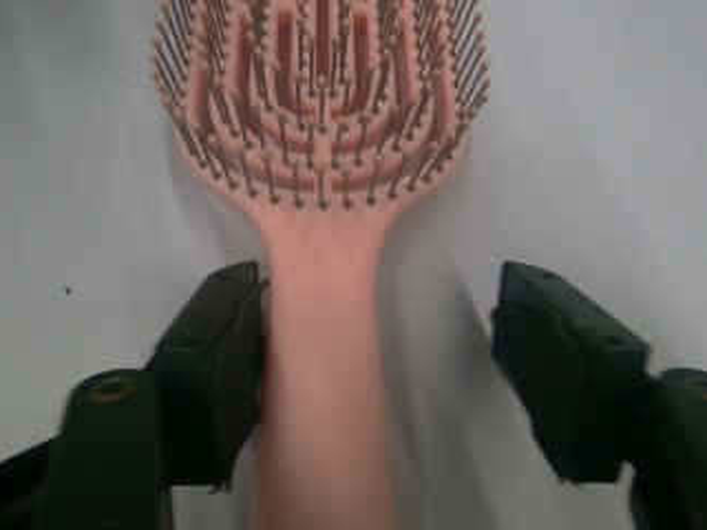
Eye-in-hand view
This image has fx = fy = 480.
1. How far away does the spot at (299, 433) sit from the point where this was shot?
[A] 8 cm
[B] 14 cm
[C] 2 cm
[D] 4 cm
A
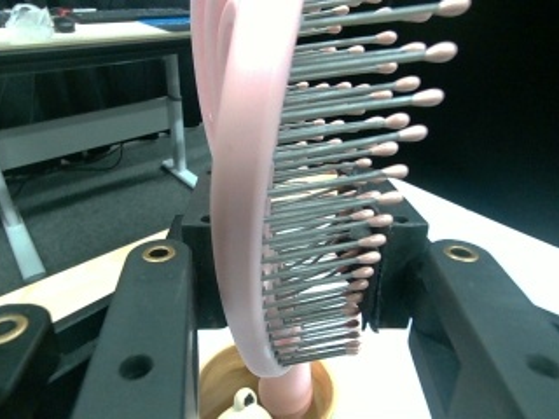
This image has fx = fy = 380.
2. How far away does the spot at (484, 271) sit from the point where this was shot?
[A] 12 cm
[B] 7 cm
B
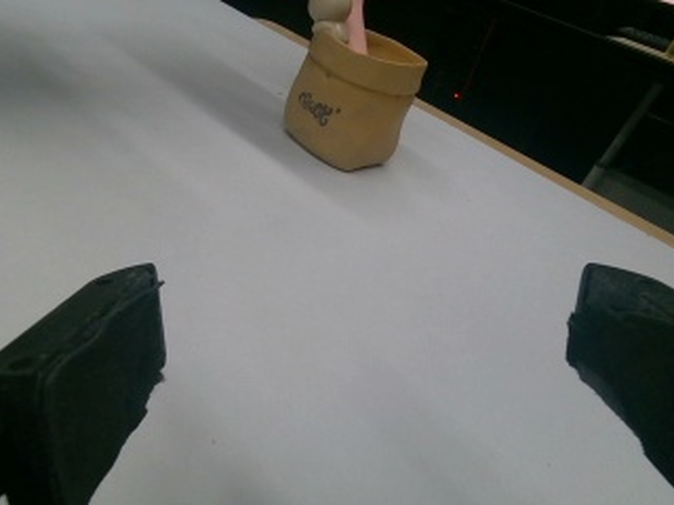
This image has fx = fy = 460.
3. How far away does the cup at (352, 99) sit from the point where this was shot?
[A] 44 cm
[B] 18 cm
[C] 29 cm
C
